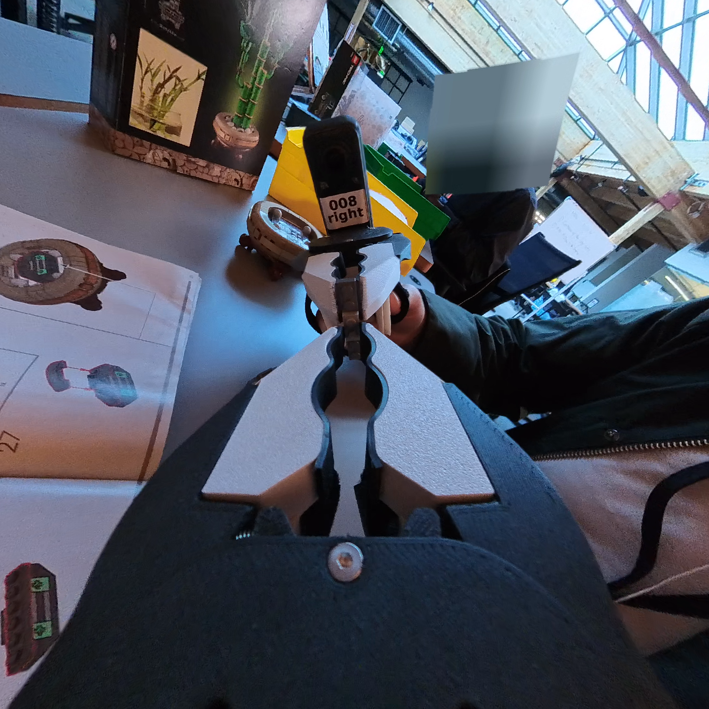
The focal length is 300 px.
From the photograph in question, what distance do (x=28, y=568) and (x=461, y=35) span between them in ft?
24.343

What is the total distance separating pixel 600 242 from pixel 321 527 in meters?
4.412

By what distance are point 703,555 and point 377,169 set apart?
825mm

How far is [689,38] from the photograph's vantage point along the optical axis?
13.760 ft

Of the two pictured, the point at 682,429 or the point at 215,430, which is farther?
the point at 682,429

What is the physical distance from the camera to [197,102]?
1.120ft

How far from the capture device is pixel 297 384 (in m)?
0.095

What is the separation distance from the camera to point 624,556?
0.245 m

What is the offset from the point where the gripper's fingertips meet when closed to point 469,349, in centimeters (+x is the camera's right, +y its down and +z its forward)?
(13.8, 0.8, 20.2)

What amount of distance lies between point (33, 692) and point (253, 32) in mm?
497

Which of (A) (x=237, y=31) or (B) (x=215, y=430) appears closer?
(B) (x=215, y=430)

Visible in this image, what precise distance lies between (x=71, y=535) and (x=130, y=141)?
0.395m

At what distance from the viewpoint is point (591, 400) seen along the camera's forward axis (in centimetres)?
33.4

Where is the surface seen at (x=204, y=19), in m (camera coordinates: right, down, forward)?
(-0.150, -0.333, 0.296)

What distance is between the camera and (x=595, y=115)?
14.766ft

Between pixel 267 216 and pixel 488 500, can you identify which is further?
pixel 267 216

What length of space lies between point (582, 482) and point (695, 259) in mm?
7032

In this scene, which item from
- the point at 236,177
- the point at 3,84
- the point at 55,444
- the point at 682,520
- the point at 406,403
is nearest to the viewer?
the point at 406,403

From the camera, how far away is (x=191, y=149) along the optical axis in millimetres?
373

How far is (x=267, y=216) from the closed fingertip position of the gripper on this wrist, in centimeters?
24.8

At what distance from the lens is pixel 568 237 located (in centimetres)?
336.1

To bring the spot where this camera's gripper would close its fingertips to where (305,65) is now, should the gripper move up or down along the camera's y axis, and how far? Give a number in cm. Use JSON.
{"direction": "up", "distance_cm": 131.9}

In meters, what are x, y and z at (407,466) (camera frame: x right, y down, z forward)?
(0.012, 0.026, 0.070)

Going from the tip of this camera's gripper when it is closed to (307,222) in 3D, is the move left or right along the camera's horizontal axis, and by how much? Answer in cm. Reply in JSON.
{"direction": "left", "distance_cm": 6.1}

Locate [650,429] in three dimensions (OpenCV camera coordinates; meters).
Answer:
(0.271, 0.069, 0.273)

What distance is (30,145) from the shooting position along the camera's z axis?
266mm

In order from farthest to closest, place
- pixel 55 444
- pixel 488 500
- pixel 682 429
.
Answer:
pixel 682 429, pixel 55 444, pixel 488 500
